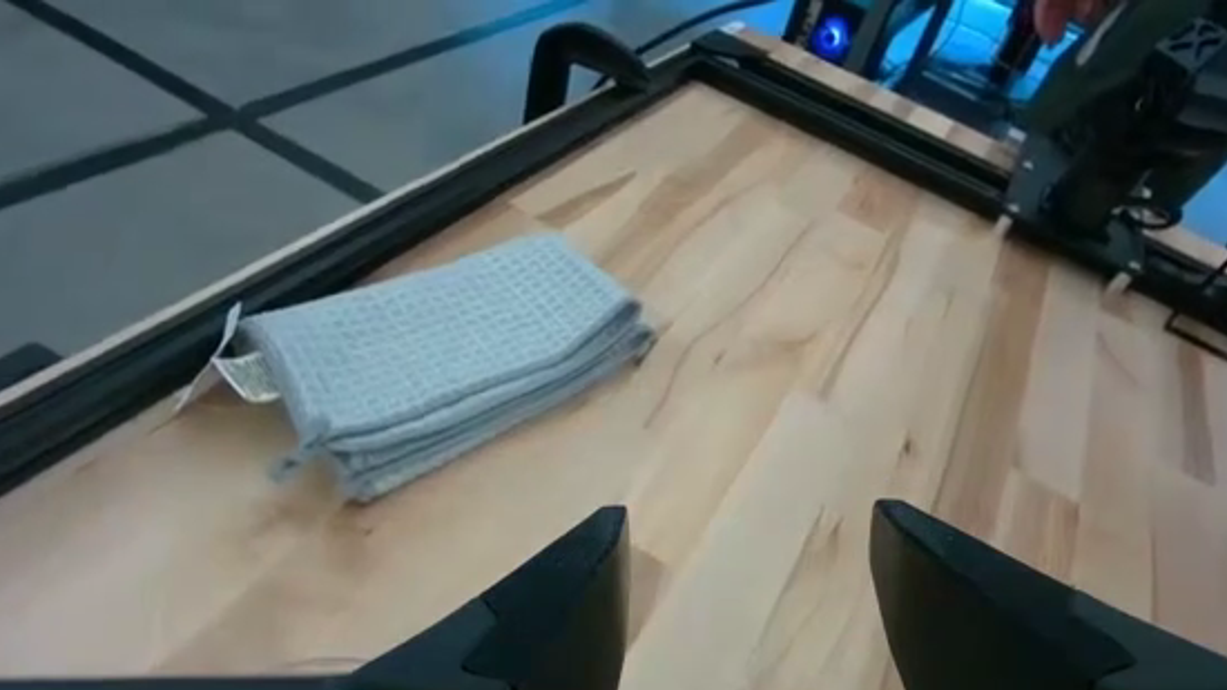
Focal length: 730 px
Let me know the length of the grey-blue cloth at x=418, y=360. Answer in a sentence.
The longest visible dimension of the grey-blue cloth at x=418, y=360 is 6.7 in.
